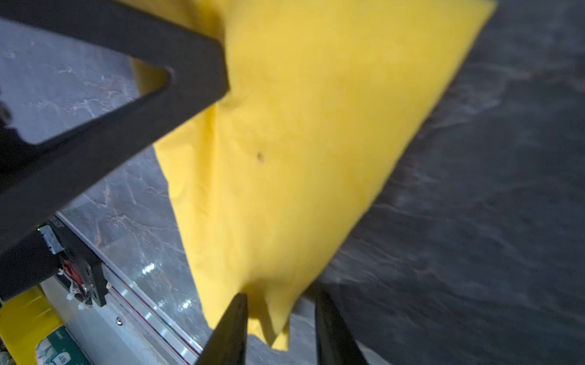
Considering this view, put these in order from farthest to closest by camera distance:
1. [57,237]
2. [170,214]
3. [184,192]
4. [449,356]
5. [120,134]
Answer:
[57,237] > [170,214] > [184,192] > [449,356] > [120,134]

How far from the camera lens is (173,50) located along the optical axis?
0.06 metres

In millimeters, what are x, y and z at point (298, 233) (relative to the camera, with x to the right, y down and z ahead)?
(2, 16, 85)

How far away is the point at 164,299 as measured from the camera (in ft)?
0.62

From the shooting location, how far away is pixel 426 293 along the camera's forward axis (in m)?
0.08

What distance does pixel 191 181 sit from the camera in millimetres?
98

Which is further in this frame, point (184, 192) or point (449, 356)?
point (184, 192)

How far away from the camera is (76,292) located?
295 mm

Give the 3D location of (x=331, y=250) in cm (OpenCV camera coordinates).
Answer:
(1.3, 2.1, 8.5)

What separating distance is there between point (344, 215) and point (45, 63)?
221mm

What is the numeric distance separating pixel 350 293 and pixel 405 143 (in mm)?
54

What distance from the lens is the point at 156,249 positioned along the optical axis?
16.5 cm

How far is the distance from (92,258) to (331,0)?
318 mm

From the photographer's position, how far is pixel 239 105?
7.4cm

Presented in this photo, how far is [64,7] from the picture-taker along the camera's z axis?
0.04 meters

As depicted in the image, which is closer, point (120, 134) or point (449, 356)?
point (120, 134)

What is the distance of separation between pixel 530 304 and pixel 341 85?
0.218 ft

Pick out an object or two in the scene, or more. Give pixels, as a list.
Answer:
- napkin (306, 107)
